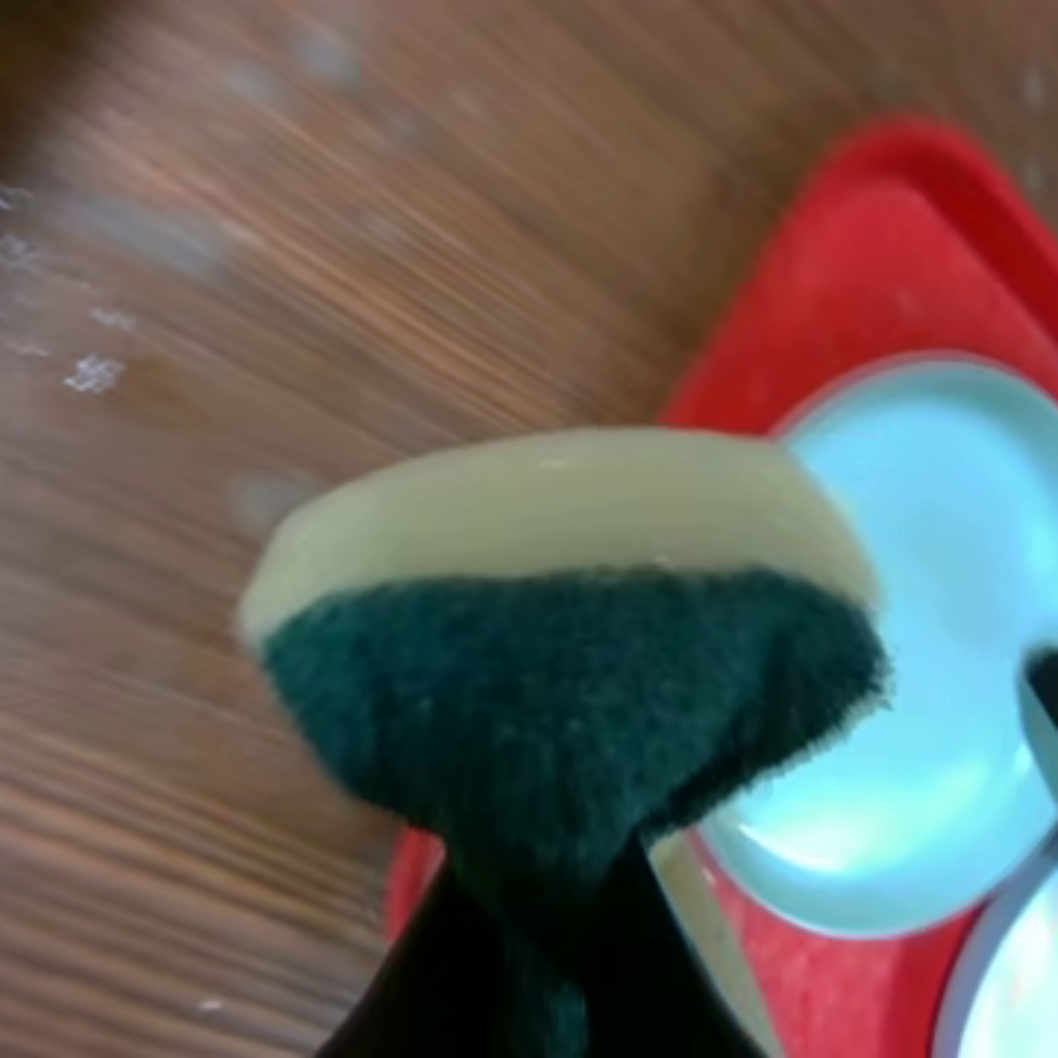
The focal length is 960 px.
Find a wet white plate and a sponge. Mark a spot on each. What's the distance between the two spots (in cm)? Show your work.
Wet white plate: pixel (865, 841), depth ≈ 32.7 cm
Sponge: pixel (553, 618), depth ≈ 7.7 cm
Offset across the image ≈ 14.6 cm
Depth offset = 32.7 - 7.7 = 25.0 cm
Total distance = sqrt(offset across the image^2 + depth offset^2) = sqrt(14.6^2 + 25.0^2) = 29.0 cm
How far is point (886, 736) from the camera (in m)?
0.323
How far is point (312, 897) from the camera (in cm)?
25.3
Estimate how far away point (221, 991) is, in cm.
24.7
